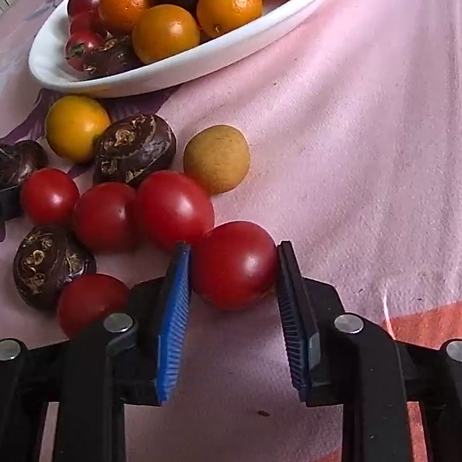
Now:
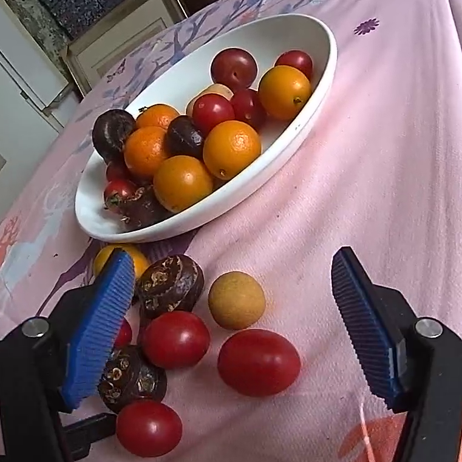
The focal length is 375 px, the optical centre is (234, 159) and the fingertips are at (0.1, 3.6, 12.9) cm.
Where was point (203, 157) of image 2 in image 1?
[196, 10]
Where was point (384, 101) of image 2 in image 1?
[394, 1]
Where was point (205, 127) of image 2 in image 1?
out of view
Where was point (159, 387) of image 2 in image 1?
[89, 268]
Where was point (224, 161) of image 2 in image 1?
[222, 15]
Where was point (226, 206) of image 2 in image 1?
[212, 64]
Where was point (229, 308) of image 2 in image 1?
[211, 165]
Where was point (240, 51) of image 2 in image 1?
out of view
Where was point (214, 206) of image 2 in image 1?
[199, 59]
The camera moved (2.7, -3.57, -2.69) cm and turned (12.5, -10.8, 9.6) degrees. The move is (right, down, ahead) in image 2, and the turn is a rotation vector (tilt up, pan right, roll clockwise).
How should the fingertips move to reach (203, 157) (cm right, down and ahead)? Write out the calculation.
Match in image 1: (196, 10)
Lens distortion: too large to triangulate
Depth ≈ 23.7 cm
Right of the camera = (x − centre x) × depth ÷ focal length = (203 − 234) × 23.7 ÷ 375 = -2.0 cm
Down from the camera = (y − centre y) × depth ÷ focal length = (157 − 159) × 23.7 ÷ 375 = -0.1 cm
Offset = (right, down, depth) − fingertips = (-2.0, -0.1, 23.7) − (0.1, 3.6, 12.9) = (-2.1, -3.7, 10.8) cm
Is that point where the fingertips would close? no
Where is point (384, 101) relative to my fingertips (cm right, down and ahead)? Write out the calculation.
Match in image 1: (394, 1)
Lens distortion: too large to triangulate
Depth ≈ 22.6 cm
Right of the camera ≈ 9.7 cm
Down from the camera ≈ -3.7 cm
Offset = (right, down, depth) − fingertips = (9.7, -3.7, 22.6) − (0.1, 3.6, 12.9) = (9.6, -7.3, 9.7) cm
Is that point where the fingertips would close? no
